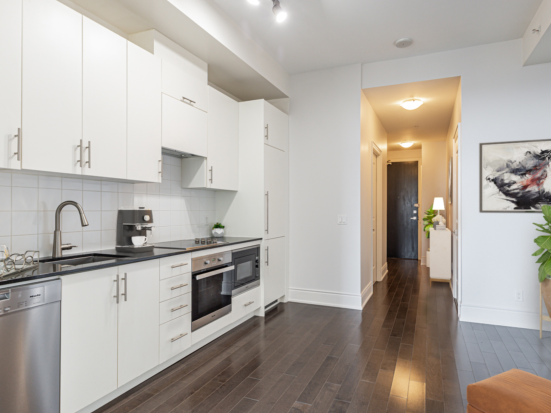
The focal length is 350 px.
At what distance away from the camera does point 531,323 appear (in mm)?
3386

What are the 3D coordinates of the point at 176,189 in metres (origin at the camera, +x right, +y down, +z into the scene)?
(-0.96, -0.16, 3.45)

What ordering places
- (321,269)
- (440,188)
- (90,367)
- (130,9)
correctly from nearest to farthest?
(90,367), (130,9), (321,269), (440,188)

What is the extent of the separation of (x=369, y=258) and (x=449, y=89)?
2.39m

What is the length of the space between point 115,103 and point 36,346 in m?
1.54

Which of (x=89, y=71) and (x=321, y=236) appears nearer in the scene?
(x=89, y=71)

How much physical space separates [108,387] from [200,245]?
1.21 metres

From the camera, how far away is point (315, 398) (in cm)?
221

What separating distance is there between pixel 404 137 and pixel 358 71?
3.37 meters

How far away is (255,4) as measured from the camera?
2554 millimetres

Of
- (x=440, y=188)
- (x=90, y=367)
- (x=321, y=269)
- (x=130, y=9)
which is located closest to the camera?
(x=90, y=367)

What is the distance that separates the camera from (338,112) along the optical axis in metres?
4.27

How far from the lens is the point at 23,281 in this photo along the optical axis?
66.1 inches

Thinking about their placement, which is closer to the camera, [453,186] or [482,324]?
[482,324]

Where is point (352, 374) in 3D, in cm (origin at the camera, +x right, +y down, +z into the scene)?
(57, 123, 253)

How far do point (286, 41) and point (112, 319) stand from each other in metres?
3.05

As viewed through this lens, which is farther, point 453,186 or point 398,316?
point 453,186

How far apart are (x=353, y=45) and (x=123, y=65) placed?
239 centimetres

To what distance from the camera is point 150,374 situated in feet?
8.16

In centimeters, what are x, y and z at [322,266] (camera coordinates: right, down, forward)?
(60, 75, 435)

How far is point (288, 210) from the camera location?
14.9ft

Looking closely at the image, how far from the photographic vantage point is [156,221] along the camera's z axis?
322cm

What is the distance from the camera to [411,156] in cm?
860
